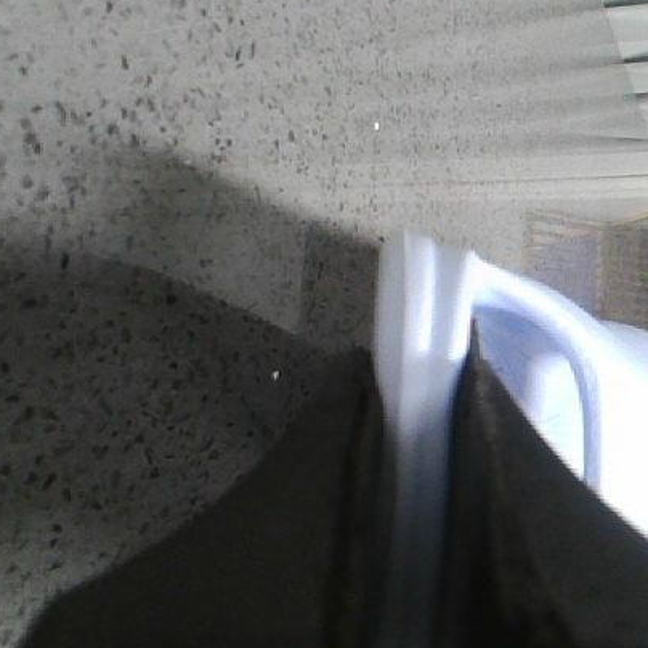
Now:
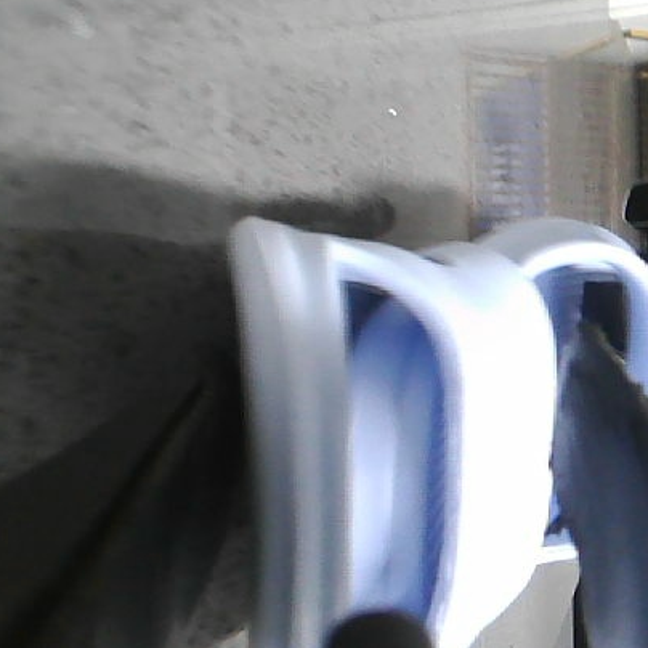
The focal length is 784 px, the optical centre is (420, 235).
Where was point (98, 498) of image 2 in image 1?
on the gripper
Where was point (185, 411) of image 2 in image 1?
on the gripper
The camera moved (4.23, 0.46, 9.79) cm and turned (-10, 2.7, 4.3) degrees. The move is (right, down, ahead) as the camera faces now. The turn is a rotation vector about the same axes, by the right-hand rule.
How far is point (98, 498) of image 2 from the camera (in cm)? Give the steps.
In image 1: it moves with the camera, so can't triangulate
Estimated depth ≈ 7.5 cm
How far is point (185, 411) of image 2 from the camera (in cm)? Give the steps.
In image 1: it moves with the camera, so can't triangulate
Estimated depth ≈ 9.6 cm
